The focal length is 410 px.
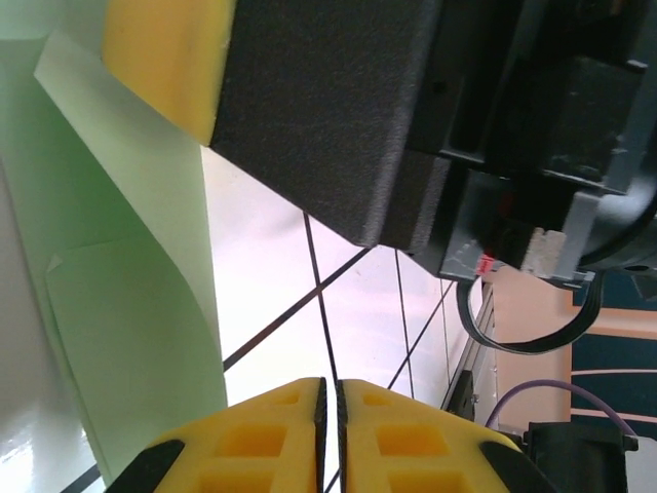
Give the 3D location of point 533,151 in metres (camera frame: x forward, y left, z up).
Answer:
(0.068, -0.035, 0.016)

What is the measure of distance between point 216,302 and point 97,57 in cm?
7.9

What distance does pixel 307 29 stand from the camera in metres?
0.06

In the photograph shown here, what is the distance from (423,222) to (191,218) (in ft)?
0.26

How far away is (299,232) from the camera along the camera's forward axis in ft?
0.59

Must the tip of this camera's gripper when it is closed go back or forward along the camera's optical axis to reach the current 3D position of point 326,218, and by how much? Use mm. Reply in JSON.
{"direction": "back", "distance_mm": 18}

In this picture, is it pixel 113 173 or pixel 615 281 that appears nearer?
pixel 113 173

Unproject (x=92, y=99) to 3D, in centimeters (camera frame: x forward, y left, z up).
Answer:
(10.1, 5.9, 3.8)

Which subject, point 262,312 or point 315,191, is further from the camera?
point 262,312

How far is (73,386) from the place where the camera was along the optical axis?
0.10 metres

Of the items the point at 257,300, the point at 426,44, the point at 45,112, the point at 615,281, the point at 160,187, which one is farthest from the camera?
the point at 615,281

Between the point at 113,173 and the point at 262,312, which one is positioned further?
the point at 262,312

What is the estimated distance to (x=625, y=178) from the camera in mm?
70

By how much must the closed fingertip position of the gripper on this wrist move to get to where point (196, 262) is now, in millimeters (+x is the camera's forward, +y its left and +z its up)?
(37, 43, 30)

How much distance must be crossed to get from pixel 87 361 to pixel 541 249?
0.11 meters

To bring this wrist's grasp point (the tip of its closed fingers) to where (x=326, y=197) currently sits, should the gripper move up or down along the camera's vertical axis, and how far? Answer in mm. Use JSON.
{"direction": "up", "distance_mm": 43}

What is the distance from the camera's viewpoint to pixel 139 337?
113 mm

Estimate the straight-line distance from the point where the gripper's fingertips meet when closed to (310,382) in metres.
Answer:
0.01

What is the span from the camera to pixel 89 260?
101 millimetres

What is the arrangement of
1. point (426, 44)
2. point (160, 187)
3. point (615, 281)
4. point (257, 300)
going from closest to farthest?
point (426, 44)
point (160, 187)
point (257, 300)
point (615, 281)

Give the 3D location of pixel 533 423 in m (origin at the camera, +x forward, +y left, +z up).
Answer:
(0.362, -0.186, -0.157)

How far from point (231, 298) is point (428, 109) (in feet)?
0.33

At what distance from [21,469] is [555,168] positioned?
12.5 cm

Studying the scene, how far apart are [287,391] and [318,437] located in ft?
0.05

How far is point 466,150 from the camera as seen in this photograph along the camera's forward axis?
7.5cm

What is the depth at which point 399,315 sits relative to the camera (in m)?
0.29

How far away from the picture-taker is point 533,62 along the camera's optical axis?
72 millimetres
